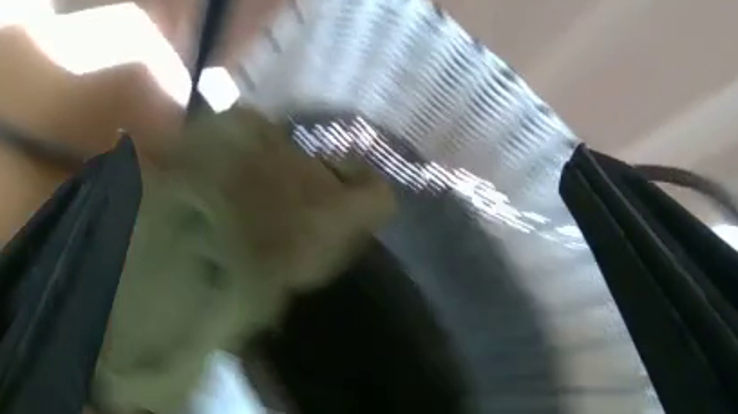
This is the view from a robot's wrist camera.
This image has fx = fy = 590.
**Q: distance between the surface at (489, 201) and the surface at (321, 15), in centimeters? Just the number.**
22.1

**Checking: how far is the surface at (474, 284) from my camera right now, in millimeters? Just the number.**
599

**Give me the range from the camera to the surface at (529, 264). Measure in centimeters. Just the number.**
55.0

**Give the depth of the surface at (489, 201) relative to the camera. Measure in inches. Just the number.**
21.2

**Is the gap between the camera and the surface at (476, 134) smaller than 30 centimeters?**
No

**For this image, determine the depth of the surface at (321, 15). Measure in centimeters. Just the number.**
45.0

